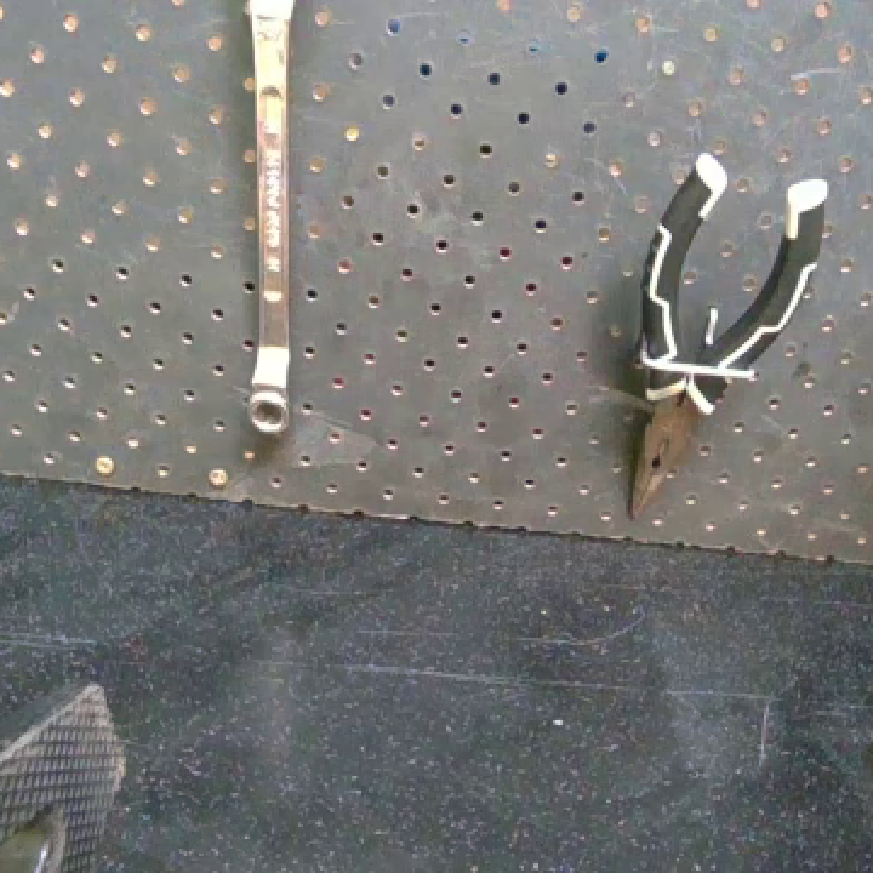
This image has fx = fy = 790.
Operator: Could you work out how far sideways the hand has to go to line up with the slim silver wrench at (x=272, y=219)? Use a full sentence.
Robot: The left/right gap between the gripper fingers and the slim silver wrench at (x=272, y=219) measures 9.6 cm left.
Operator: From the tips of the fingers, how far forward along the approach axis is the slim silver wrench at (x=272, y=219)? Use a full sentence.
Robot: Looking down the gripper's axis, the fingertips are behind the slim silver wrench at (x=272, y=219) by 23.8 cm.
